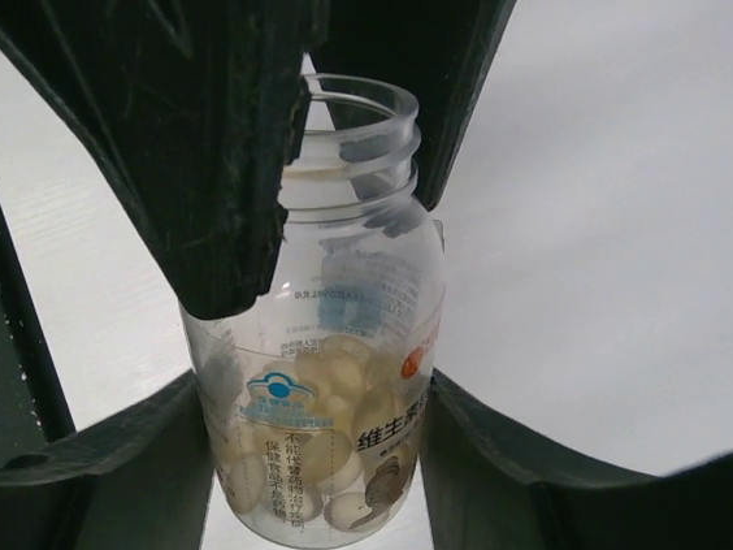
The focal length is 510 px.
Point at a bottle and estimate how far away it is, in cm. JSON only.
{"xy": [315, 377], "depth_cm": 8.2}
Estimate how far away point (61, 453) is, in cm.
8.0
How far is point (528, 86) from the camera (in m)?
0.327
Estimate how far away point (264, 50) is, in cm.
4.9
